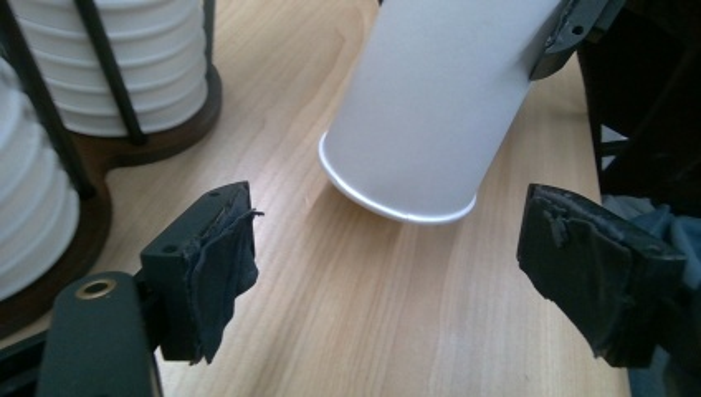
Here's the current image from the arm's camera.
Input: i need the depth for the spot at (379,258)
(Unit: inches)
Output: Approximately 7.9in.
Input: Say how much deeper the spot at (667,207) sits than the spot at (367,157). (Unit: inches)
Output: Approximately 6.0in.
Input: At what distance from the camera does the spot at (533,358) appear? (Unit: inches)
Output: Approximately 7.6in.
